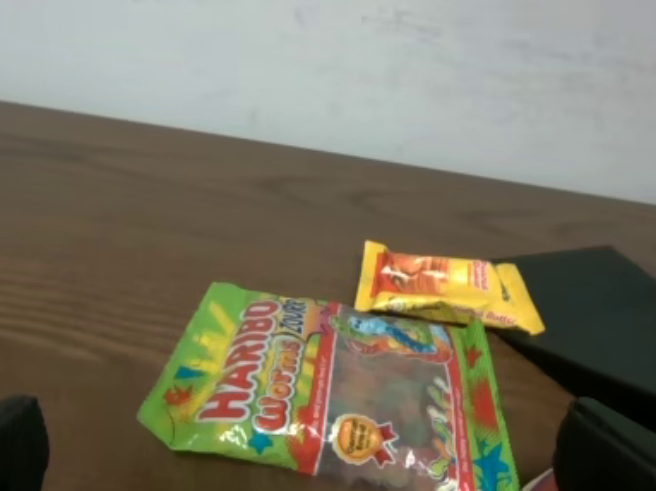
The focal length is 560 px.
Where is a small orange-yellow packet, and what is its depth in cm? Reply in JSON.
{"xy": [447, 289], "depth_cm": 37.7}
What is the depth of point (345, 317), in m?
0.35
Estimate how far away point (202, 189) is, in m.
0.51
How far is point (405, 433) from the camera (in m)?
0.28
